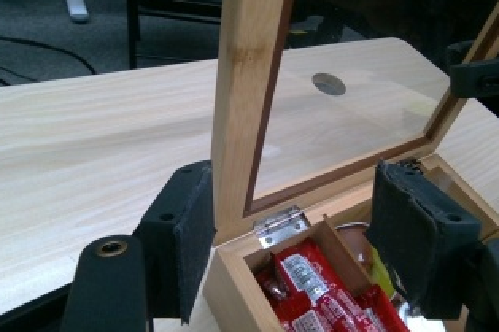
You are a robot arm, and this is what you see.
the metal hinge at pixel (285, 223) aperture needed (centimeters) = 1.8
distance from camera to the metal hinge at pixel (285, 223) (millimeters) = 228
